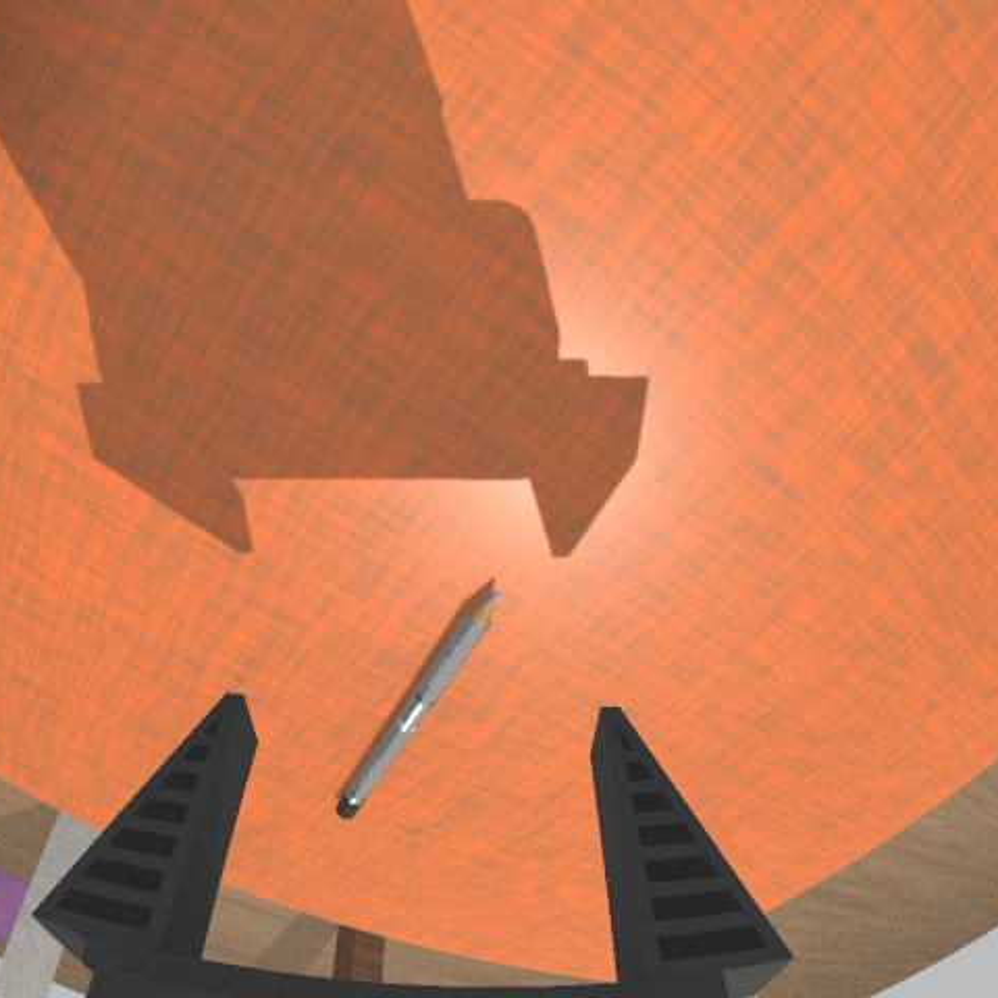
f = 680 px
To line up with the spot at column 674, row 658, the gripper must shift right.
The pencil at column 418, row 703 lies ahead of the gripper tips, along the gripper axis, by 4.0 cm.
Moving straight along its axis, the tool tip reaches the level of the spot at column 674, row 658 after 4.8 cm.
